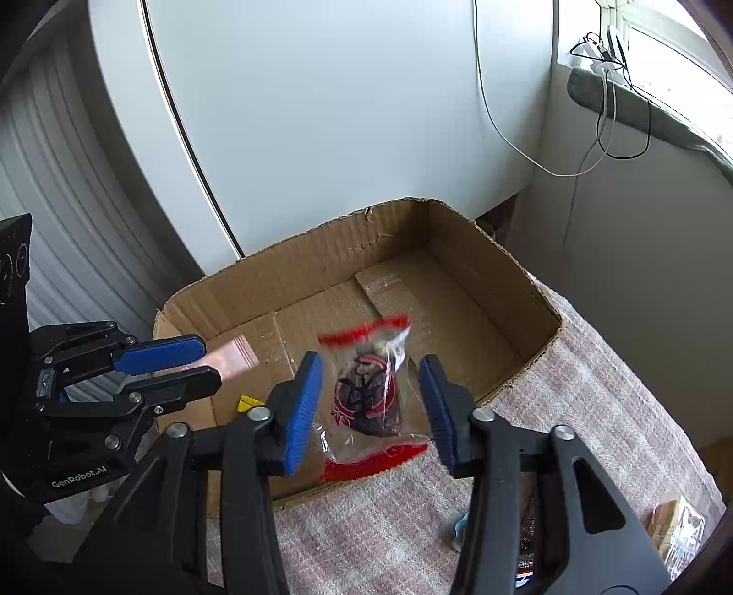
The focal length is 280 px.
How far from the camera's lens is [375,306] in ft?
0.777

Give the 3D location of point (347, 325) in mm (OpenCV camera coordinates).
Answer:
(-17, 30, 231)

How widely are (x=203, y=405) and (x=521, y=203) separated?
2.427 feet

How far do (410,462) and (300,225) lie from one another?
0.241m

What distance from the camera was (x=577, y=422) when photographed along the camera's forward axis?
0.509ft

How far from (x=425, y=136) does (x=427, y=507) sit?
0.368 m

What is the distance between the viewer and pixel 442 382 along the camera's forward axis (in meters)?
0.096

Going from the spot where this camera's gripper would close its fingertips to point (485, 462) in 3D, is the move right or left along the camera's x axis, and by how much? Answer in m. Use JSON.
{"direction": "right", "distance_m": 0.029}

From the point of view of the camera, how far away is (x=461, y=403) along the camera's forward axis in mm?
84

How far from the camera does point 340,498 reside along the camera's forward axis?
0.486 feet

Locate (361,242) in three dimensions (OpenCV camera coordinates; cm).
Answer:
(-0.6, -4.2, 24.8)

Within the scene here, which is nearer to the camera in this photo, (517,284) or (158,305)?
(517,284)

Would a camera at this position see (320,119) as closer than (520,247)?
Yes

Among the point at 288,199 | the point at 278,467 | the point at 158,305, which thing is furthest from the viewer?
the point at 158,305

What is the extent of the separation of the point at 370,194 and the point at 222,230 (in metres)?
0.170

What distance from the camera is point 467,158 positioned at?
375mm

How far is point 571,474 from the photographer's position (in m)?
0.045

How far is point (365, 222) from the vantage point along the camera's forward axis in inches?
9.43

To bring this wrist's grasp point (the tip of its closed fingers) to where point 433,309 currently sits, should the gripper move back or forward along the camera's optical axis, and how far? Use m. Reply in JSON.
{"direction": "forward", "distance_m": 0.103}

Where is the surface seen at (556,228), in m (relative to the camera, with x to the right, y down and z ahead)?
(0.444, -0.143, 0.546)

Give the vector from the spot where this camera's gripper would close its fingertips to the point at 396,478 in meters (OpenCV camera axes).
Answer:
(0.018, 0.089, 0.027)

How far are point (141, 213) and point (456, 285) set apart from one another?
14.72 inches

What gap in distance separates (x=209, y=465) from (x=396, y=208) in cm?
23.0

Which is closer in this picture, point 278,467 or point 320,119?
point 278,467

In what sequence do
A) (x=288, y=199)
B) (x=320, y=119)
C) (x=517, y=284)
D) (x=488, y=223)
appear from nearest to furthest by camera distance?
1. (x=517, y=284)
2. (x=320, y=119)
3. (x=288, y=199)
4. (x=488, y=223)

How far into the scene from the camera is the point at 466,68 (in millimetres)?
258

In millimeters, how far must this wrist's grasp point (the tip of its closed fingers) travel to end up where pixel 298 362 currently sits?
103
